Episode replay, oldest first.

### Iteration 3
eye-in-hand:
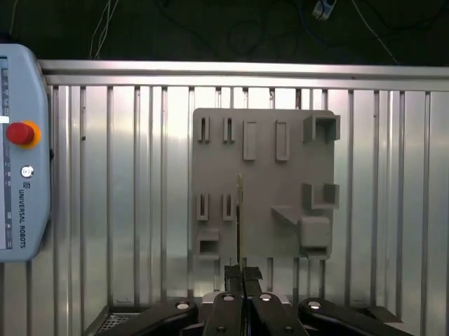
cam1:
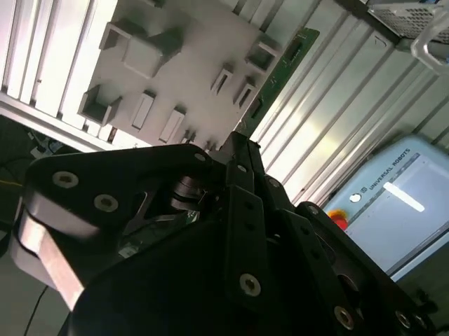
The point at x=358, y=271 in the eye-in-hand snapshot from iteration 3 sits 0.417 metres from the camera.

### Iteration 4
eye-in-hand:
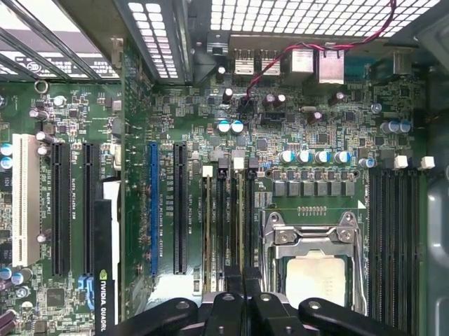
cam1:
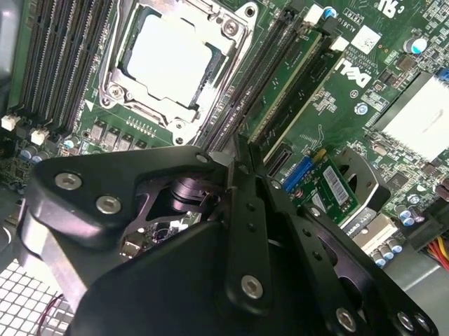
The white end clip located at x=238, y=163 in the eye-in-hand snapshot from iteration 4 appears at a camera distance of 0.183 metres.

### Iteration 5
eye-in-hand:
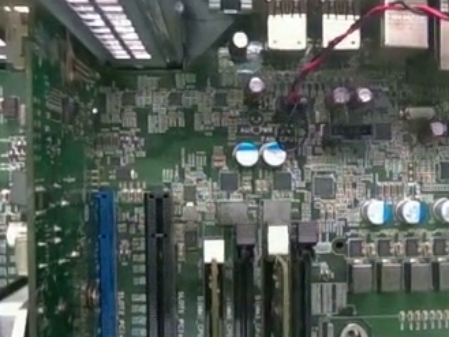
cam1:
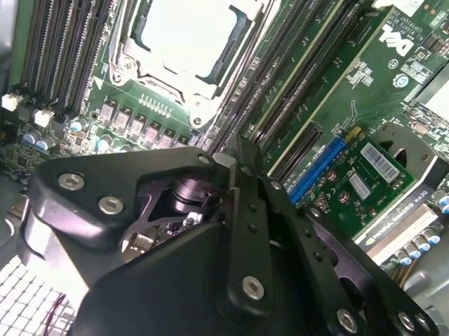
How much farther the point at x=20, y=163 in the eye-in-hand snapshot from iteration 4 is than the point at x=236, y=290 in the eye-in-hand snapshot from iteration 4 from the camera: 0.058 metres.
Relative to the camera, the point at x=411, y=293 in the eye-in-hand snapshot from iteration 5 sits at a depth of 0.191 metres.
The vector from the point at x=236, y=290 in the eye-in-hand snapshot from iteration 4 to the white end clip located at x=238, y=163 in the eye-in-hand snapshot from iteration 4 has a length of 0.085 metres.
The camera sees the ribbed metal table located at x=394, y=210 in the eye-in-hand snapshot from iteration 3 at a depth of 0.418 metres.
